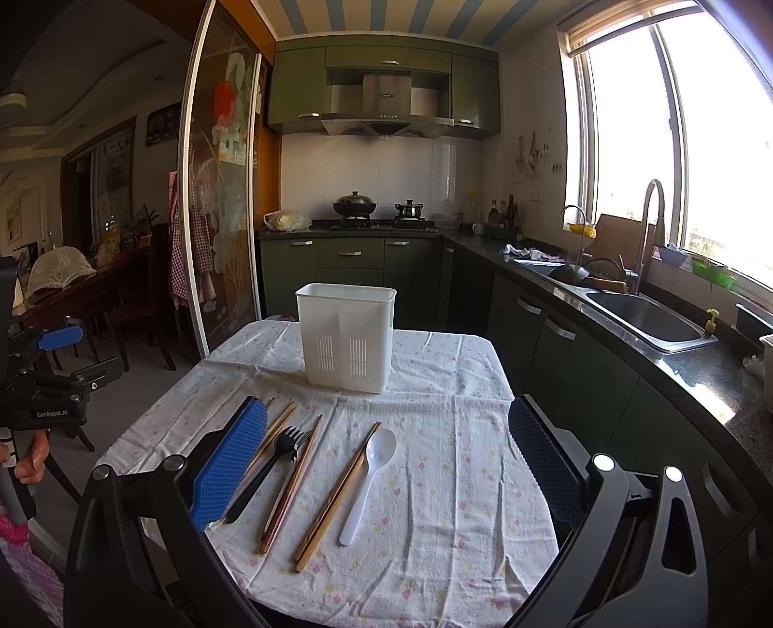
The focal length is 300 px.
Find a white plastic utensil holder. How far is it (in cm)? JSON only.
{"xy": [345, 335], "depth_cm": 43.1}
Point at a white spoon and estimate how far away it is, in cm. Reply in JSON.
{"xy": [369, 478], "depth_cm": 30.3}
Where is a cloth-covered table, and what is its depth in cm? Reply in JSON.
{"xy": [435, 483], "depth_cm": 30.2}
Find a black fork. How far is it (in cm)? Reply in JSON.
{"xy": [263, 473], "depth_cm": 29.8}
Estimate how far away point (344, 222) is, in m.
2.116
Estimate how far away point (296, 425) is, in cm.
38.7
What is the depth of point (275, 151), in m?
2.044
